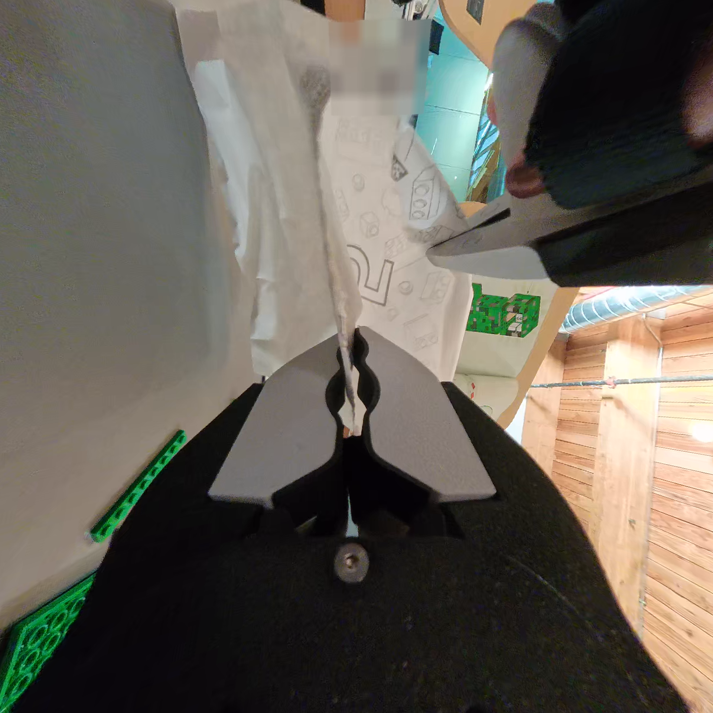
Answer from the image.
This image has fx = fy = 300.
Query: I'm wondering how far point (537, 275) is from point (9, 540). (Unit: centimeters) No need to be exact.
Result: 19
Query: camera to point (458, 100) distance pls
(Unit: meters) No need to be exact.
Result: 4.52
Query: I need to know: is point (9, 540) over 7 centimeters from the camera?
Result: Yes
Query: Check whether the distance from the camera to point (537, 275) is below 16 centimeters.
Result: Yes
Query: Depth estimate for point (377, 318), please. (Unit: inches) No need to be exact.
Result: 5
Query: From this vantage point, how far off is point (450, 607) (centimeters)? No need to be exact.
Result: 4
